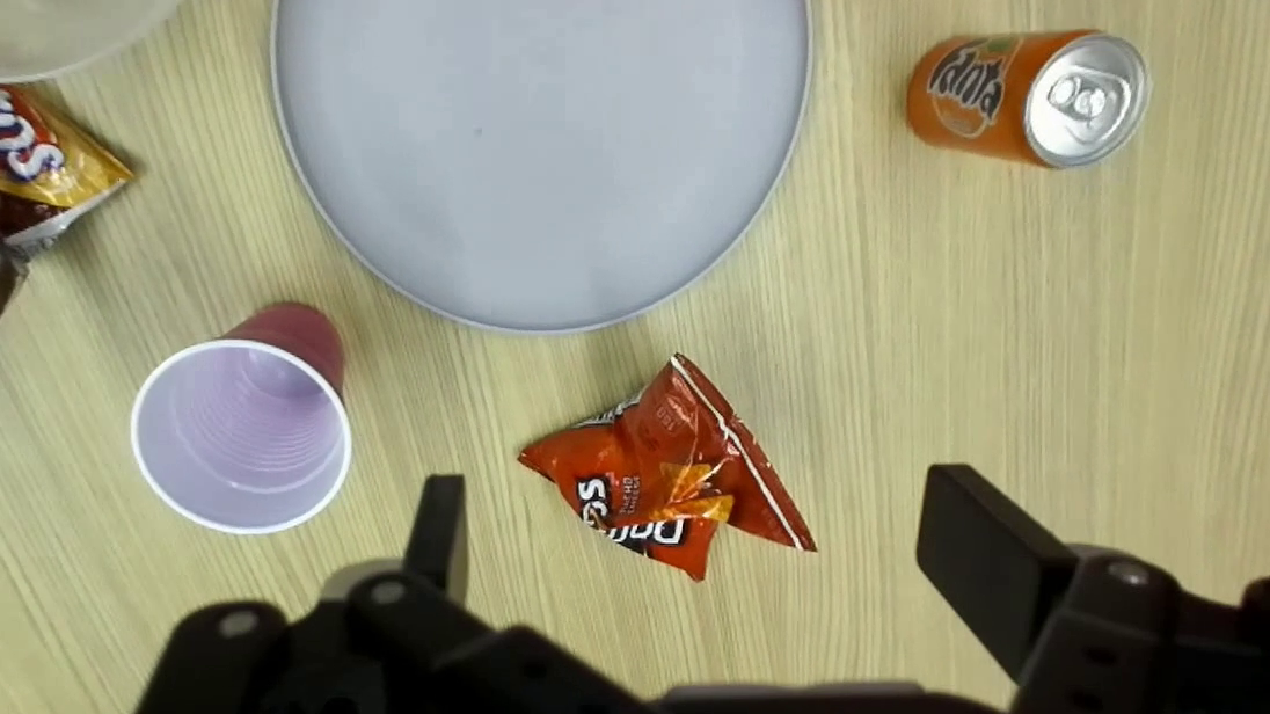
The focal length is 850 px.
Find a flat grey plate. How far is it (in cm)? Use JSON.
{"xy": [541, 151], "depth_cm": 44.0}
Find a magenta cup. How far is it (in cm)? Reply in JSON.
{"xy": [245, 435], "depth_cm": 42.2}
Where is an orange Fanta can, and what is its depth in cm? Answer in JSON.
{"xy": [991, 99], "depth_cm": 37.6}
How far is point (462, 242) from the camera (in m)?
0.45
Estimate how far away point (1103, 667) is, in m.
0.09
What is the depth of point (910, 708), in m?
0.10
